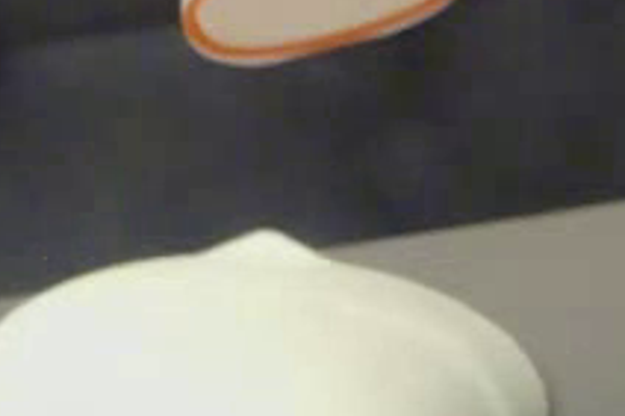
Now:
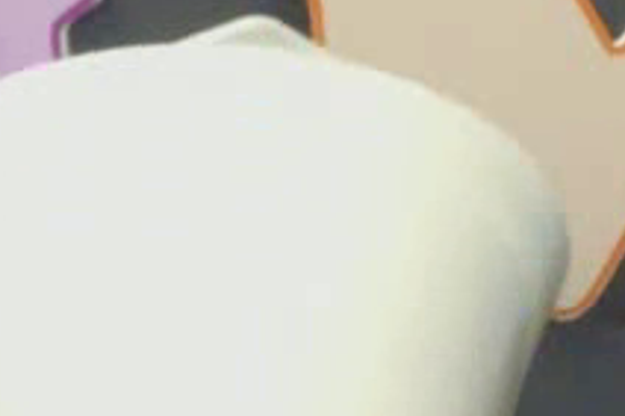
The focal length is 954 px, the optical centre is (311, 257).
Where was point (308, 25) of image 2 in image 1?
out of view
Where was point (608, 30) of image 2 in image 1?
out of view
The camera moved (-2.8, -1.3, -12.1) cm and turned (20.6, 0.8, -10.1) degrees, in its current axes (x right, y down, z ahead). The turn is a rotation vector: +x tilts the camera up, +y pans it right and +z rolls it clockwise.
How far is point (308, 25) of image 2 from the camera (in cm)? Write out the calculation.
In image 1: out of view, so can't triangulate
Estimated depth ~ 44.4 cm
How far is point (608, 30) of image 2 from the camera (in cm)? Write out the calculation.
In image 1: out of view, so can't triangulate
Estimated depth ~ 43.5 cm
